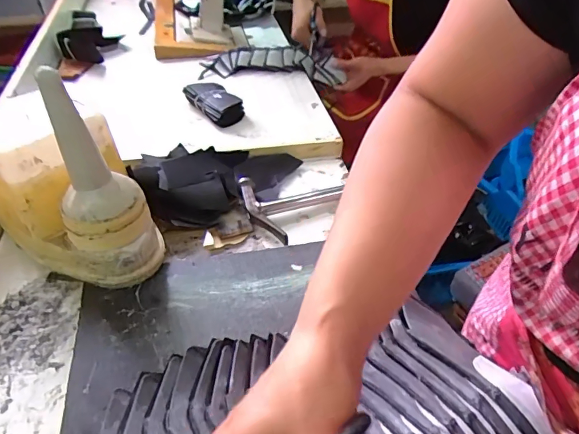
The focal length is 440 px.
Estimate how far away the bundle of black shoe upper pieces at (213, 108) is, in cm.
91.5
